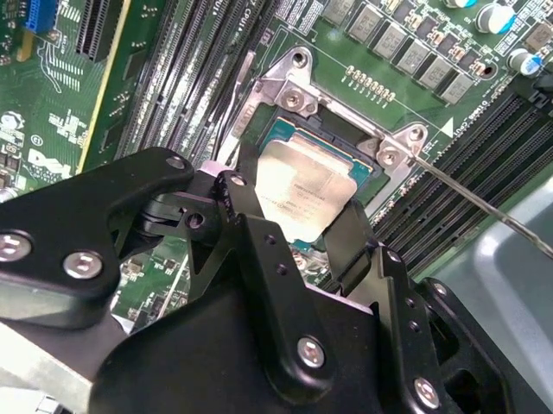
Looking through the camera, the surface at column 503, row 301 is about 14.6 cm away.
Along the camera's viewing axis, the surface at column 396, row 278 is 10.4 cm out.
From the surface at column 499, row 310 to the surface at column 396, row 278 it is 7.6 cm.
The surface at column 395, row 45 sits 11.7 cm from the camera.
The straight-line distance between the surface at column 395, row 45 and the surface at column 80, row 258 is 11.5 cm.
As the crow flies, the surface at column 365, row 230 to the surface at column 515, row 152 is 7.3 cm.
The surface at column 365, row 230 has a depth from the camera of 13.2 cm.
